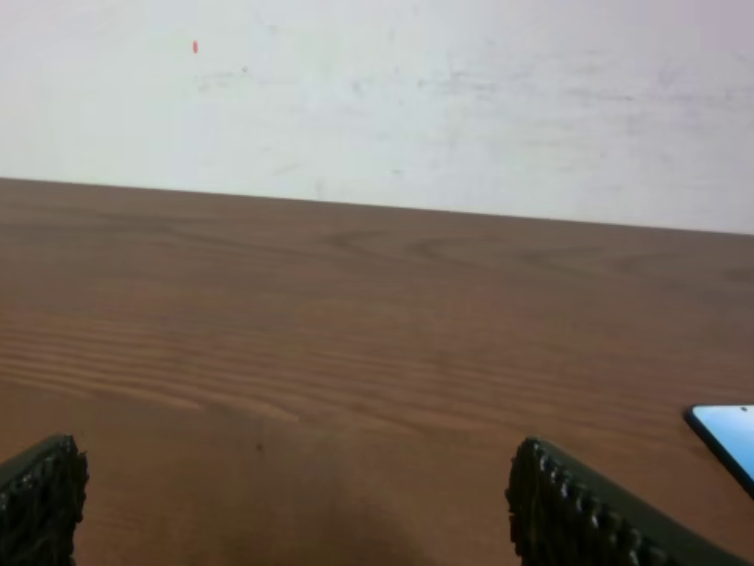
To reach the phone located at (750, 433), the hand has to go right.
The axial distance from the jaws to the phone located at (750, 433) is 16.8cm.
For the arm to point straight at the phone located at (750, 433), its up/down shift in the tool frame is 14.6cm down.
